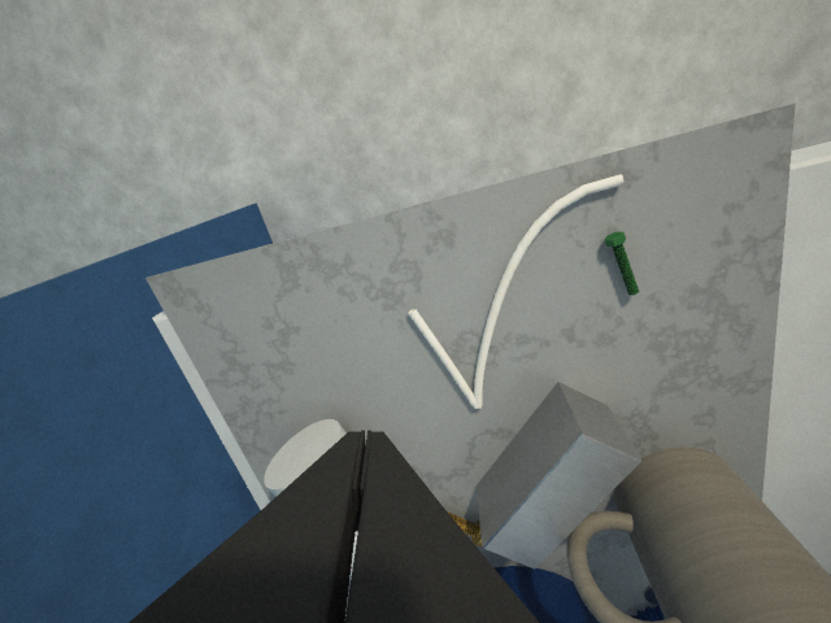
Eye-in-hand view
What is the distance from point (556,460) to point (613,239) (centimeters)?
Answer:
10.8
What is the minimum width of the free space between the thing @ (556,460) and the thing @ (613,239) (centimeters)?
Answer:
6.0
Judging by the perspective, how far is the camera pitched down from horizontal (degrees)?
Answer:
66
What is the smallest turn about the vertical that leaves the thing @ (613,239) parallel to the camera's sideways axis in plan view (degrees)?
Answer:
62
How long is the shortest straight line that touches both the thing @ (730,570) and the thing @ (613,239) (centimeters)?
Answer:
10.8
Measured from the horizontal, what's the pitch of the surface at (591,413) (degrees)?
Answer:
90
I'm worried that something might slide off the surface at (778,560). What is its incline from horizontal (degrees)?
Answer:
89
